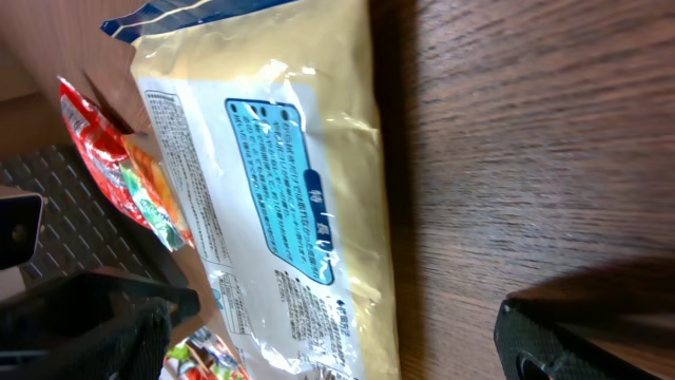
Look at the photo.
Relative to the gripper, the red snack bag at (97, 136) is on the left.
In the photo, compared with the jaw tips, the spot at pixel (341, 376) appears lower.
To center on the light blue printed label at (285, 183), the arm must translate left.
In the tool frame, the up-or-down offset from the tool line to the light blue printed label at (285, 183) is 1.2 inches up.
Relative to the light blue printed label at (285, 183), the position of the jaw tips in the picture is lower.
